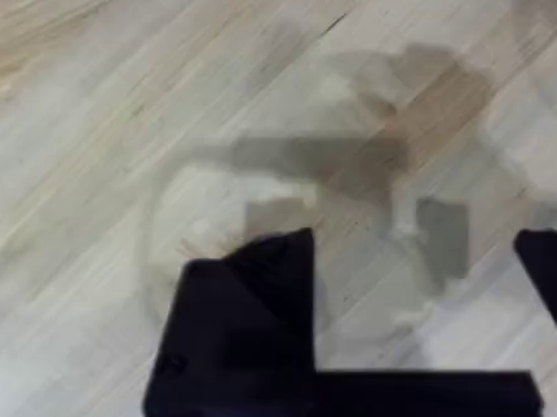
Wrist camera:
Question: Checking: how far is the point at (337,165) from my camera right now in centimetres? Tell me briefly.
Answer: About 38.8 cm from the camera.

Question: How far from the camera would you say the point at (493,164) is in centimetres? Tell me briefly.
Answer: Estimated at 38.5 cm.

Question: How far is the point at (337,165) away from the point at (206,238) in centimetres? Tell me briefly.
Answer: About 12.4 cm, straight-line.

Question: So how far away from us is the point at (40,260) in this picture in centimetres? Tell me briefly.
Answer: Close to 39.4 cm.

Question: How far into the scene is the point at (206,238), counting from the camera in centimetres? Tell me briefly.
Answer: Estimated at 39.0 cm.

